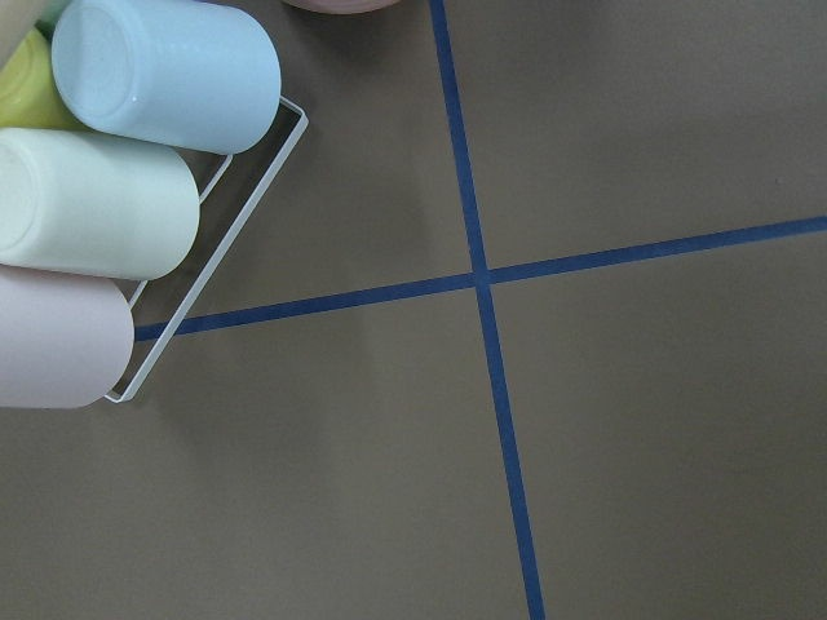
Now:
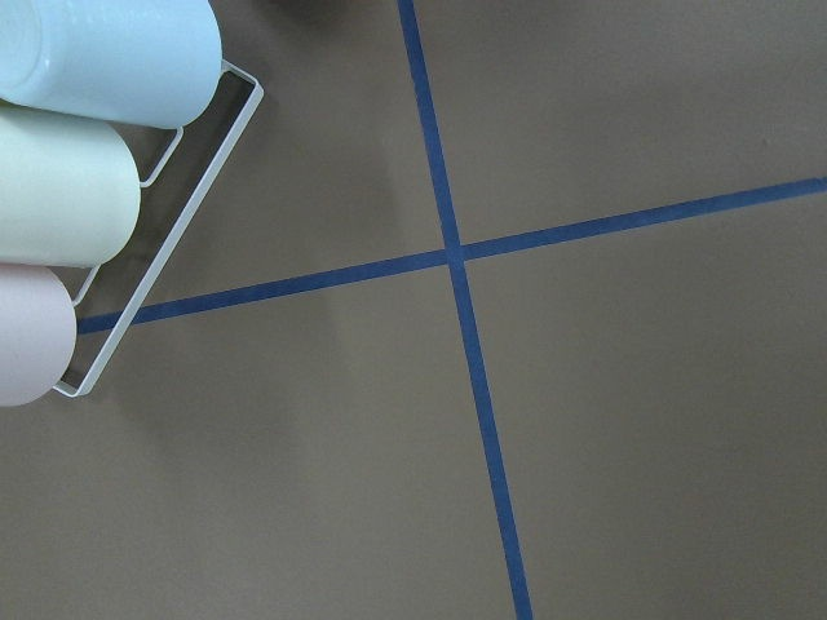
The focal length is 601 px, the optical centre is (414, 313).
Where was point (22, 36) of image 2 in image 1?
[113, 72]
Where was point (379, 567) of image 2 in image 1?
[401, 574]
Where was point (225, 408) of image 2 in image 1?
[260, 417]
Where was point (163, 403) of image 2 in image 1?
[201, 410]
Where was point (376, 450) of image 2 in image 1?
[402, 461]
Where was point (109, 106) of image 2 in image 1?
[180, 135]
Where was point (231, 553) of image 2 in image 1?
[261, 556]
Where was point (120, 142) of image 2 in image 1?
[182, 165]
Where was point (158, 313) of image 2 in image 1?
[200, 325]
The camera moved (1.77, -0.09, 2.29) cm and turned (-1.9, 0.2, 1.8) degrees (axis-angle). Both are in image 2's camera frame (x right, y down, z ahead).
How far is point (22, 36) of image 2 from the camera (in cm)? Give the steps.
Match in image 1: (113, 72)
Lens distortion: small
Without the rotation = (113, 72) rotated by (1.9, -0.2, -1.8) degrees = (98, 58)
Parallax in x = 98 - 22 = 76 px
Pixels from centre = 98 - 414 = -316 px
Depth = (focal length · move right - pixels from centre · move ahead) / parallax = (601 · 1.77 - (-316) · 2.29) / 76 = (1063.77 - (-723.64)) / 76 = 1787.41 / 76 = 23.5 cm
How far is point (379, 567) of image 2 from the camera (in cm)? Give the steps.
Match in image 1: (401, 574)
Lens distortion: small
Without the rotation = (401, 574) rotated by (1.9, -0.2, -1.8) degrees = (407, 551)
Parallax in x = 407 - 379 = 28 px
Pixels from centre = 407 - 414 = -7 px
Depth = (focal length · move right - pixels from centre · move ahead) / parallax = (601 · 1.77 - (-7) · 2.29) / 28 = (1063.77 - (-16.03)) / 28 = 1079.8 / 28 = 38.6 cm
